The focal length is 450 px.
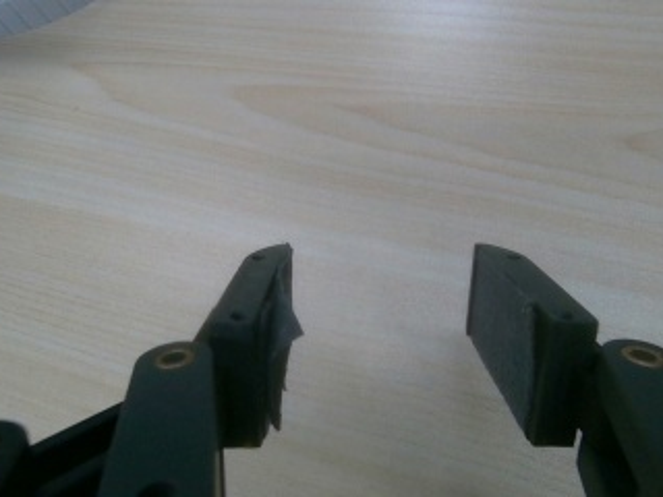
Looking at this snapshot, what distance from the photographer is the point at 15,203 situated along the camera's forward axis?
0.598 feet

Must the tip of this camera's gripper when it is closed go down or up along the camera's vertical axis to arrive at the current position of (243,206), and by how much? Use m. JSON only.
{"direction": "up", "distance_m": 0.022}

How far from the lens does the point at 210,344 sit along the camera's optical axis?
72 mm

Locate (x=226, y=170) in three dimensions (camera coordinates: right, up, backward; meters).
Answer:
(-0.039, 0.029, -0.171)

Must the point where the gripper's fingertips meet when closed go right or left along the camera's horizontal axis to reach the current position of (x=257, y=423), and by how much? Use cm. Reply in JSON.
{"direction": "left", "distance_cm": 2.3}

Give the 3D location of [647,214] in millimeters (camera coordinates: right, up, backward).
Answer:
(99, 11, -137)

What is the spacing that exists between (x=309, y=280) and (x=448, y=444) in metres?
0.06

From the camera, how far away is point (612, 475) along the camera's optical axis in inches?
2.46

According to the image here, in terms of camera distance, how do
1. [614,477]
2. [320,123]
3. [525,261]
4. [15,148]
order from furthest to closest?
1. [15,148]
2. [320,123]
3. [525,261]
4. [614,477]

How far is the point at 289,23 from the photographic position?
0.649ft

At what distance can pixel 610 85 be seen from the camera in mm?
158

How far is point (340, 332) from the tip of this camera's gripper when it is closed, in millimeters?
35

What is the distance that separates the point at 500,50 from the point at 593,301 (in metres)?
0.10

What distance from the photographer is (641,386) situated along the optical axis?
6.0cm

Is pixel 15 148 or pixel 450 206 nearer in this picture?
pixel 450 206

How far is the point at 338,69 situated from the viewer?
182 millimetres

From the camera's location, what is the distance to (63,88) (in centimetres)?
20.5

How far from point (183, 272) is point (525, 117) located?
13.2 centimetres

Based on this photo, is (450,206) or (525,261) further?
(450,206)

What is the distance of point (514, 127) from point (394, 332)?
8.5cm

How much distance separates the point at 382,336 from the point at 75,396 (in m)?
0.10

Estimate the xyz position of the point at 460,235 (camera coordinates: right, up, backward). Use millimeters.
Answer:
(42, 4, -145)

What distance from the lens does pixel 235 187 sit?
0.550 feet

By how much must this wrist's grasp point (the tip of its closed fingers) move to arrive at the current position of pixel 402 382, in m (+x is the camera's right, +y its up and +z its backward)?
(0.010, -0.032, -0.018)

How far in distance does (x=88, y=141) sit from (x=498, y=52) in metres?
0.17

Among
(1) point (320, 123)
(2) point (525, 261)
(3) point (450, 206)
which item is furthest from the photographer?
(1) point (320, 123)
